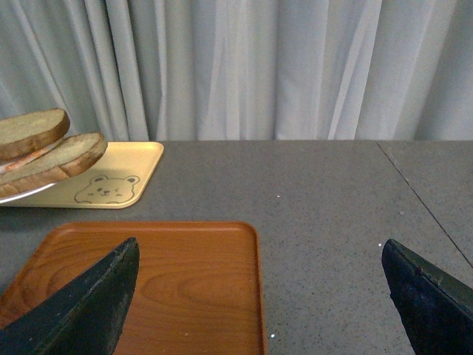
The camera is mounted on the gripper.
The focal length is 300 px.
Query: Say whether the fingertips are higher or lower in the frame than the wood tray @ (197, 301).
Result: The fingertips are higher in the frame.
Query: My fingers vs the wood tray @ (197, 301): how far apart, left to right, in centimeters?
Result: The sideways correction needed to align the end effector with the wood tray @ (197, 301) is 5.4 cm to the left.
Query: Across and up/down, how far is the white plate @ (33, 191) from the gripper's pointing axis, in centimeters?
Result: The in-plane displacement from the gripper axis to the white plate @ (33, 191) amounts to 24.9 cm to the left and 11.4 cm down.
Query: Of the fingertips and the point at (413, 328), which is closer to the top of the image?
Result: The fingertips are nearer the top of the image than the point at (413, 328).
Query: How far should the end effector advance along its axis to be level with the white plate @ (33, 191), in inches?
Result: Moving straight along its axis, the tool tip reaches the level of the white plate @ (33, 191) after 8.5 in.
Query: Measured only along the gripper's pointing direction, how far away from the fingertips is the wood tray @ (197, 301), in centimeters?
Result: Depth-wise, along the approach, the wood tray @ (197, 301) lies in front of the fingers by 15.0 cm.
